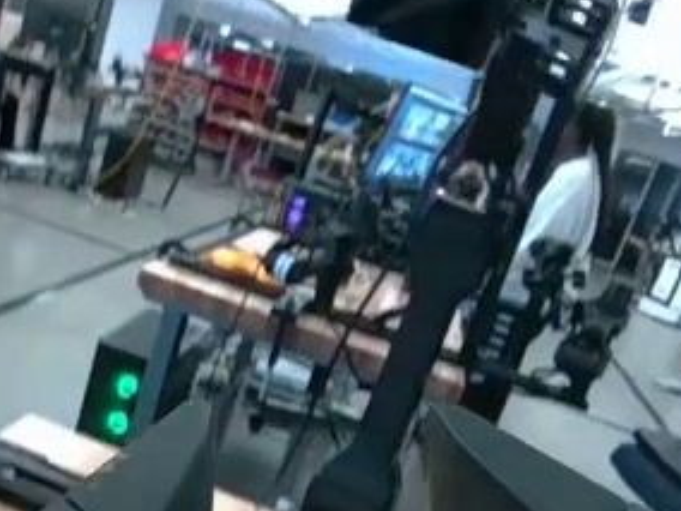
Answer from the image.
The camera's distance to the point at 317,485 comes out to 0.7m.
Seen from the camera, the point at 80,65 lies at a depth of 5.4m.
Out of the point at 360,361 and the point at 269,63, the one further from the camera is the point at 269,63.
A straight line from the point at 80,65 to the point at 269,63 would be 1.3m long.
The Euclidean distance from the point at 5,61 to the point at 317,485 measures 5.4m.
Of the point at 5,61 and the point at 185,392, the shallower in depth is the point at 185,392.
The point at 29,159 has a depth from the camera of 5.5m.
